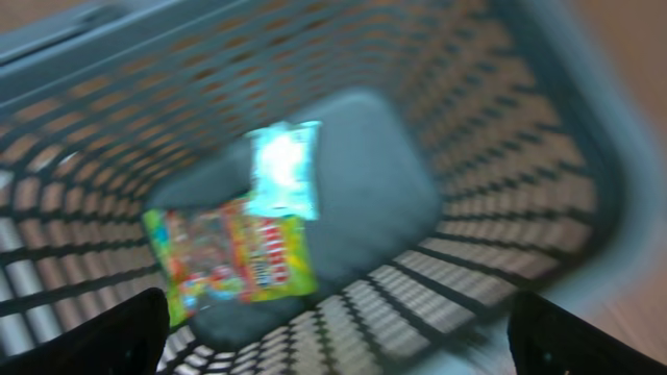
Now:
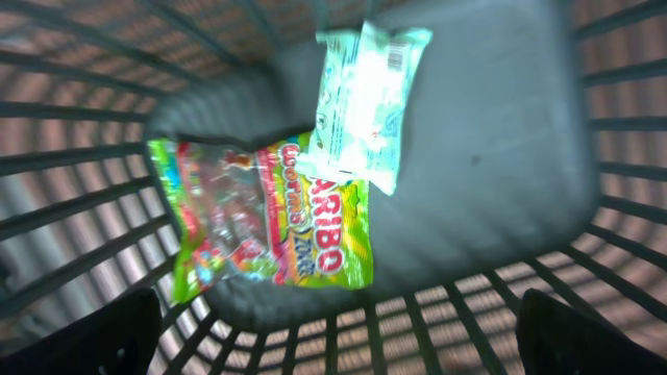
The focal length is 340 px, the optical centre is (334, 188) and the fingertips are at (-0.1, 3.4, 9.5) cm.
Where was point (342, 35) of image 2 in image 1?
[263, 129]
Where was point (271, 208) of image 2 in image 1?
[234, 243]
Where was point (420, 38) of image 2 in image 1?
[312, 124]
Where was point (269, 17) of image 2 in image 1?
[217, 122]
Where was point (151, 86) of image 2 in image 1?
[147, 175]
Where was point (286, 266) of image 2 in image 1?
[248, 282]
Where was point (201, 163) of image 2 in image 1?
[183, 219]
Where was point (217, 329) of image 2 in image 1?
[201, 350]
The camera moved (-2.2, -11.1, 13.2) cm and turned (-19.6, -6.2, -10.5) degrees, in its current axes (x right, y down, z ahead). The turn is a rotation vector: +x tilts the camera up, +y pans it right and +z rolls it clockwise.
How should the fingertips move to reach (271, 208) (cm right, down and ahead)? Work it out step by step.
In image 1: (234, 243)
Lens distortion: small
Corrected for the turn = (234, 243) rotated by (19.6, 6.2, 10.5) degrees = (275, 110)
Disparity in y = 110 − 208 = -98 px
Pixels from centre = 110 − 188 = -78 px
Depth = (focal length × move down − pixels from centre × move ahead) ÷ disparity = (340 × (-11.1) − (-78) × 13.2) ÷ (-98) = (-3774 − (-1029.6)) ÷ (-98) = -2744.4 ÷ (-98) = 28.0 cm
Right of the camera = (x − centre x) × depth ÷ focal length = (271 − 334) × 28.0 ÷ 340 = -5.2 cm
Down from the camera = (y − centre y) × depth ÷ focal length = (208 − 188) × 28.0 ÷ 340 = 1.6 cm
From the fingertips = (right, down, depth) − fingertips = (-5.2, 1.6, 28.0) − (-0.1, 3.4, 9.5) = (-5.1, -1.8, 18.5) cm
Between the fingers? no
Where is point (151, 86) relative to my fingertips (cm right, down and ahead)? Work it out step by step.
In image 1: (147, 175)
Lens distortion: small
Corrected for the turn = (147, 175) rotated by (19.6, 6.2, 10.5) degrees = (195, 23)
Disparity in y = 23 − 86 = -63 px
Pixels from centre = 23 − 188 = -165 px
Depth = (focal length × move down − pixels from centre × move ahead) ÷ disparity = (340 × (-11.1) − (-165) × 13.2) ÷ (-63) = (-3774 − (-2178)) ÷ (-63) = -1596 ÷ (-63) = 25.3 cm
Right of the camera = (x − centre x) × depth ÷ focal length = (151 − 334) × 25.3 ÷ 340 = -13.6 cm
Down from the camera = (y − centre y) × depth ÷ focal length = (86 − 188) × 25.3 ÷ 340 = -7.6 cm
From the fingertips = (right, down, depth) − fingertips = (-13.6, -7.6, 25.3) − (-0.1, 3.4, 9.5) = (-13.5, -11.0, 15.8) cm
Between the fingers? no
